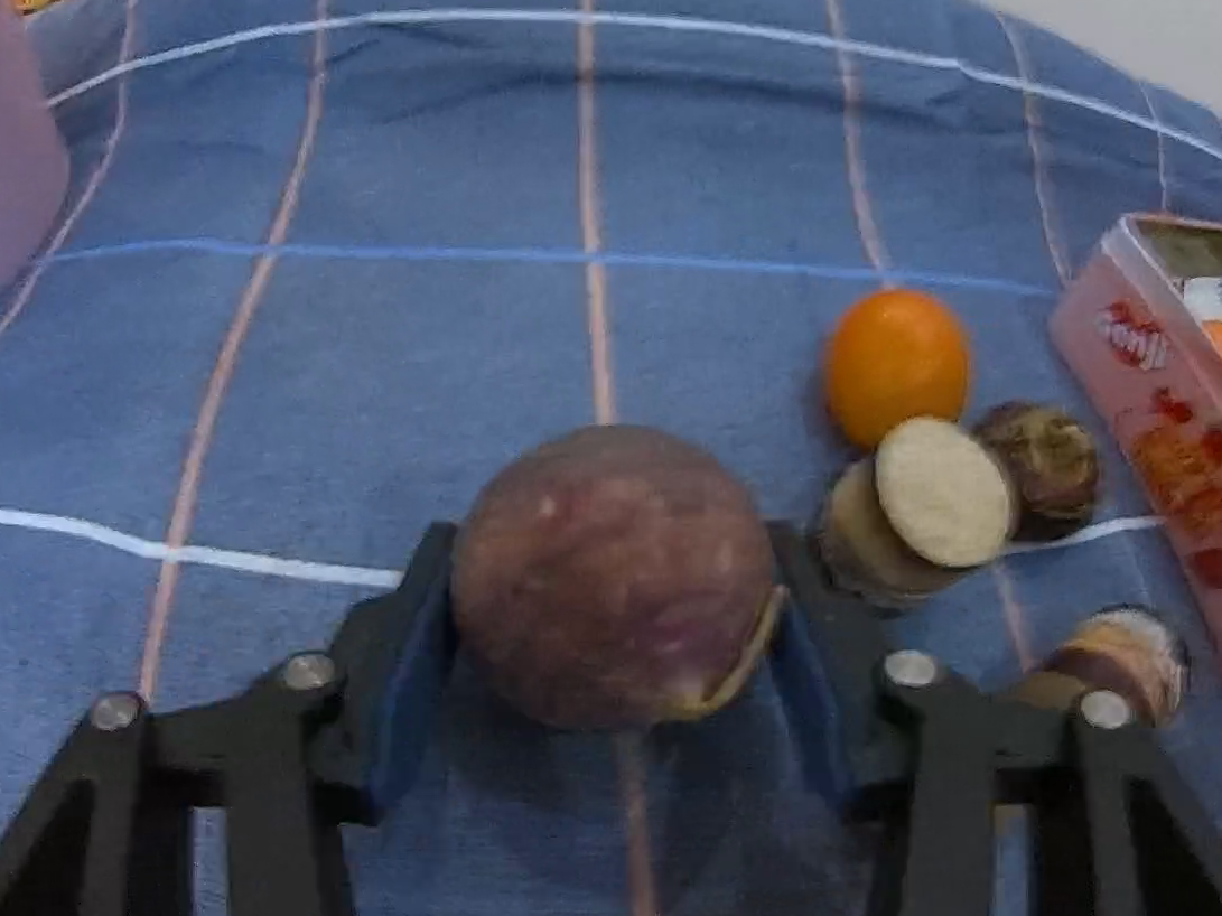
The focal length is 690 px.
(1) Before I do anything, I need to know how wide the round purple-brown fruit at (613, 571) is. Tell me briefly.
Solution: The round purple-brown fruit at (613, 571) measures 4.7 centimeters across.
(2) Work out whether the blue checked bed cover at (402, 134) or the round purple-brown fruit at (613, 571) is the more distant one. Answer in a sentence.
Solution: When the blue checked bed cover at (402, 134) and the round purple-brown fruit at (613, 571) are compared by camera distance, the farther is the blue checked bed cover.
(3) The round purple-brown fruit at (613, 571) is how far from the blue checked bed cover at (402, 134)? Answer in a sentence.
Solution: Taking depth into account, the blue checked bed cover at (402, 134) and the round purple-brown fruit at (613, 571) are 16.6 centimeters apart.
